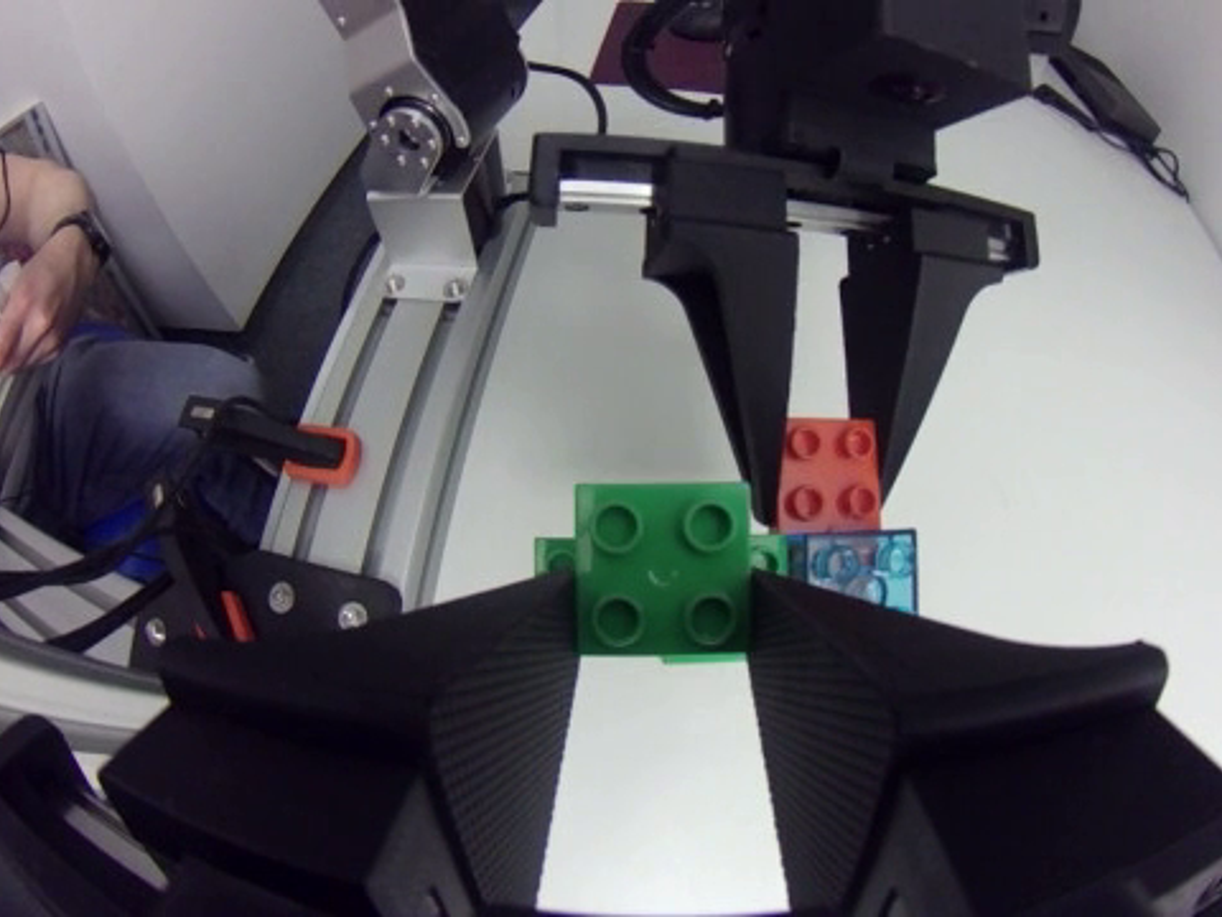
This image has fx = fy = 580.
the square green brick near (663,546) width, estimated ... 3 cm
